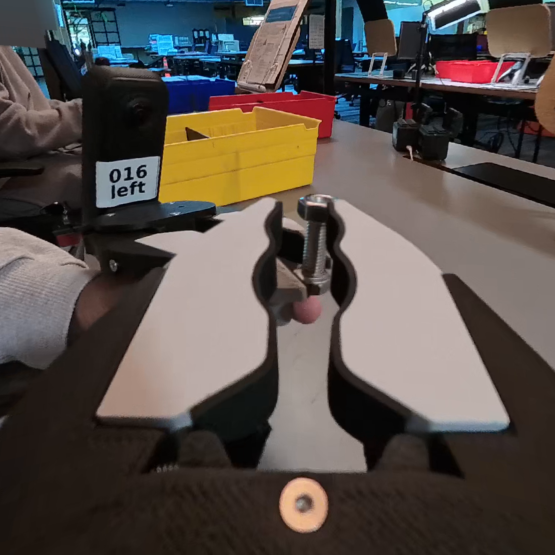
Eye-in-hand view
Distance from the spot at (325,187) to the spot at (381,449)?
A: 23.2 inches
B: 37.0 inches
A
distance from camera to the spot at (100,197)?
A: 15.3 inches
B: 9.7 inches
B
The spot at (524,181) and the spot at (240,536): which is further from the camera?
A: the spot at (240,536)
B: the spot at (524,181)
B
I want to know how far the spot at (381,449) is from the camera.
A: 9.2 inches
B: 5.3 inches
C: 3.0 inches
C
Work out how much farther the spot at (506,99) lies from the camera than the spot at (325,187) does.
A: 28.1 inches
B: 48.4 inches
B
What's the distance from my viewpoint to the spot at (58,193)?
A: 78.4 inches
B: 21.4 inches
C: 41.0 inches
C
how far the spot at (58,193) from the spot at (524,181)
A: 41.2 inches
B: 21.5 inches
A
